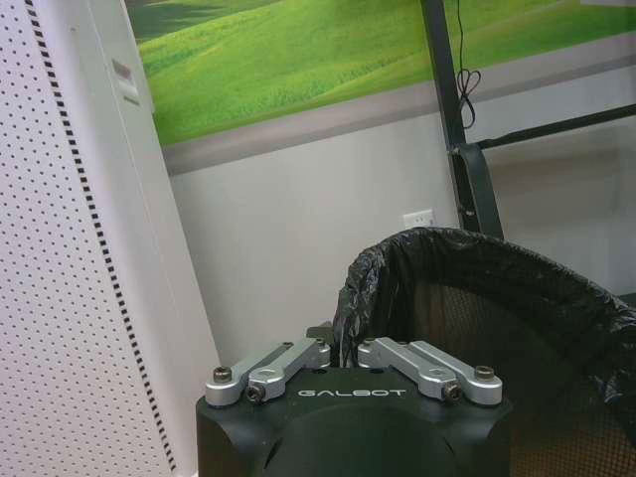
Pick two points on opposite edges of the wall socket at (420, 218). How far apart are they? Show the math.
Physical size ≈ 8.5 cm
Endpoints: (403, 221), (433, 217)
Apparent size = √((433 - 403)² + (221 - 217)²) = 30 px
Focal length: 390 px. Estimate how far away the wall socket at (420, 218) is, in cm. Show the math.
Distance from the camera = focal length × physical size / apparent size = 390 × 8.5 / 30 = 110.5 cm
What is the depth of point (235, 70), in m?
1.050
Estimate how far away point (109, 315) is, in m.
0.603
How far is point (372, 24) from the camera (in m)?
1.025
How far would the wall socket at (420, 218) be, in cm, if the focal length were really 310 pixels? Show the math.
Distance from the camera = focal length × physical size / apparent size = 310 × 8.5 / 30 = 87.8 cm
